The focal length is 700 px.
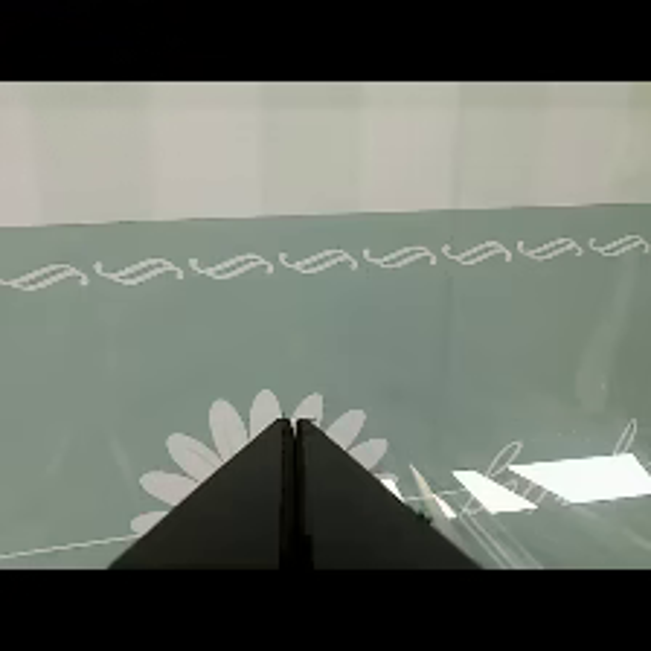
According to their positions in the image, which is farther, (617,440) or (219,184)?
(617,440)

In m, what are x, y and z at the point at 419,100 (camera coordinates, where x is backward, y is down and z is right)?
(-0.271, -0.092, 0.045)

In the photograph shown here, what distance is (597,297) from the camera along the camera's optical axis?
323 millimetres

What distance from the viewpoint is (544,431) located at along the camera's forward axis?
1.107ft

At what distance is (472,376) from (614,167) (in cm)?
11.0

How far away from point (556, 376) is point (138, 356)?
0.193 metres

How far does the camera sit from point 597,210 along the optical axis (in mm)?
309

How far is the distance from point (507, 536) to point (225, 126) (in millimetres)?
240

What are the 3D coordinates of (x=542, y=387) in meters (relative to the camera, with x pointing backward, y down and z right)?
(-0.329, 0.024, 0.113)

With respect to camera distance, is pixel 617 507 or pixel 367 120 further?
pixel 617 507

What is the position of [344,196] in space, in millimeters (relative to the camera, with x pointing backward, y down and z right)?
(-275, -55, 16)

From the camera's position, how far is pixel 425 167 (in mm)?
281

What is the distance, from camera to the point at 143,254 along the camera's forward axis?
0.855 feet

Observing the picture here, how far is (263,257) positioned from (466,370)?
10.9cm

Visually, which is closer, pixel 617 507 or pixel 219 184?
pixel 219 184

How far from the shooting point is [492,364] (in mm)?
318

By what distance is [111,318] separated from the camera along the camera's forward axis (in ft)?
0.868

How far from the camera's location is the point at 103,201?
0.251m

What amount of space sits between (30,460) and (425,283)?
0.175 m

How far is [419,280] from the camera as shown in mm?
296

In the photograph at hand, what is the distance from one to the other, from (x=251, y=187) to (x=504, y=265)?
0.118 metres
